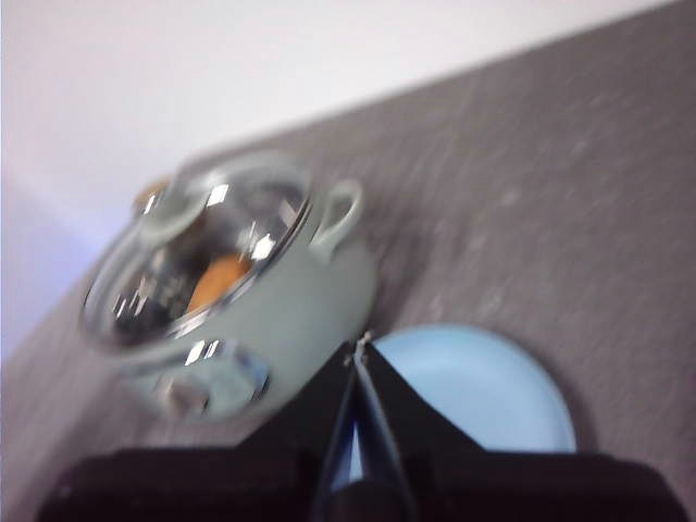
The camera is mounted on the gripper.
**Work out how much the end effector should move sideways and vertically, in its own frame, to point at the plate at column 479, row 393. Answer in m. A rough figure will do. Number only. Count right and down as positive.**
(0.09, 0.14)

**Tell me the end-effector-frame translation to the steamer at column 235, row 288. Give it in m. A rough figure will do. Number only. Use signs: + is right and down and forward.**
(-0.08, 0.07, 0.20)

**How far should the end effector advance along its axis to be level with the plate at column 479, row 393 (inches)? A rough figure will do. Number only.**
7

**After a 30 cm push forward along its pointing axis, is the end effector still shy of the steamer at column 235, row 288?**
Nope

